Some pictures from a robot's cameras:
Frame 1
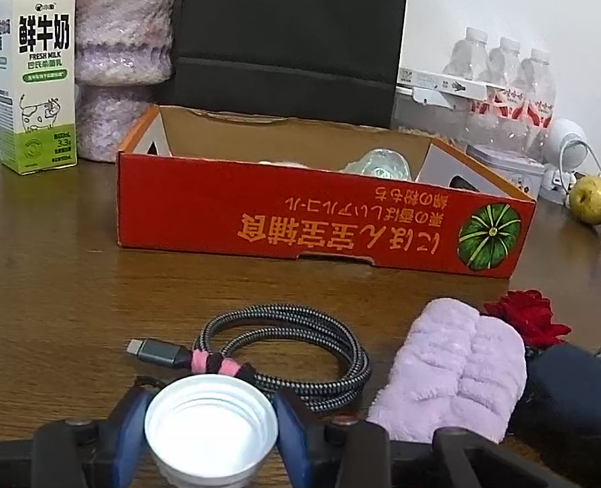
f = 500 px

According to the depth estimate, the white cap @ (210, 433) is 13 centimetres from the camera.
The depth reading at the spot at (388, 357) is 27 centimetres.
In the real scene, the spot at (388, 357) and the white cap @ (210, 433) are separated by 16 centimetres, point to point.
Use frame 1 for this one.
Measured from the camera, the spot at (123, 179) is 32 centimetres away.
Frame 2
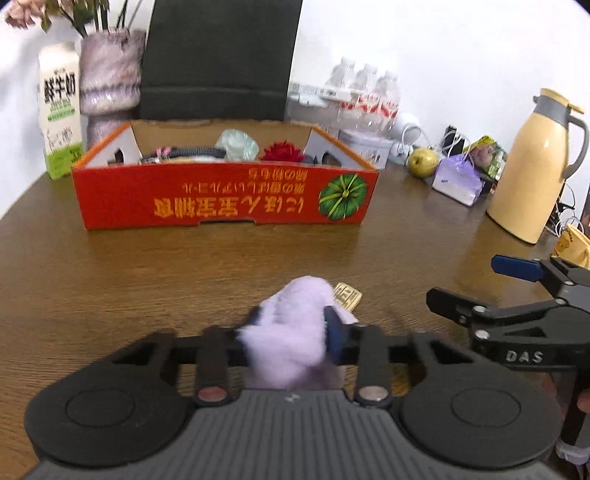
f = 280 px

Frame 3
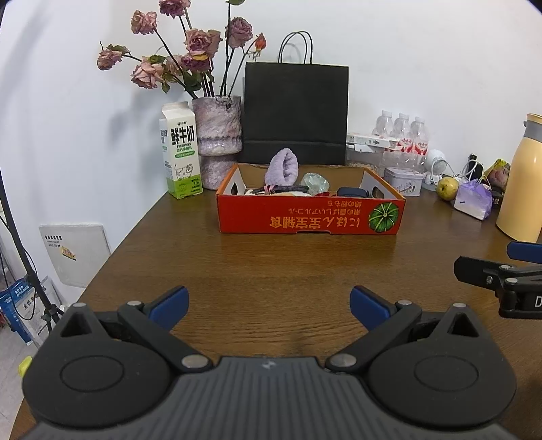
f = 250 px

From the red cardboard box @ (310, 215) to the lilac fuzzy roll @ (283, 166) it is 20 centimetres.
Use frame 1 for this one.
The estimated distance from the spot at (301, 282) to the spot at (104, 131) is 33 centimetres.
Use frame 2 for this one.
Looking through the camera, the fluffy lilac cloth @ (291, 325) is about 12 centimetres away.
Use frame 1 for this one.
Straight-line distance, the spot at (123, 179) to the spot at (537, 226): 48 centimetres.
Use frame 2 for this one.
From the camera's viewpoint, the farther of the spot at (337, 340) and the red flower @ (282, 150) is the red flower @ (282, 150).
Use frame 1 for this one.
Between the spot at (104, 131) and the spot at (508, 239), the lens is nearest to the spot at (508, 239).
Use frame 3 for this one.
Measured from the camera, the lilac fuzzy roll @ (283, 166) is 57 centimetres away.
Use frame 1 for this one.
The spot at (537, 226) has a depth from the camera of 57 centimetres.
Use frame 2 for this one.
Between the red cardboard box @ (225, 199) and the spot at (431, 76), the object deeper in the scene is the spot at (431, 76).
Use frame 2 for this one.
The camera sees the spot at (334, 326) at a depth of 11 centimetres.
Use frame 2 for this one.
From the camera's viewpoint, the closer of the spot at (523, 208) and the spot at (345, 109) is the spot at (523, 208).
